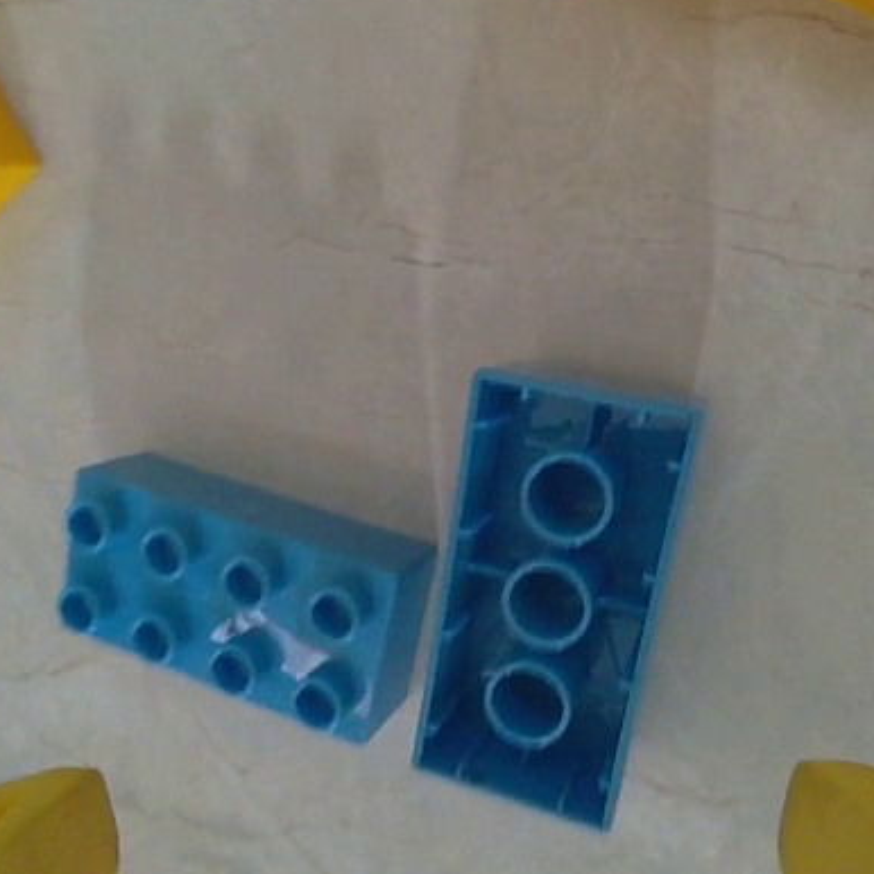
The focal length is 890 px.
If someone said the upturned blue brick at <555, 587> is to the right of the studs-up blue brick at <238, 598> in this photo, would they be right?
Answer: yes
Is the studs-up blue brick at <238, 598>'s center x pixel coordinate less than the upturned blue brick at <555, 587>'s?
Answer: yes
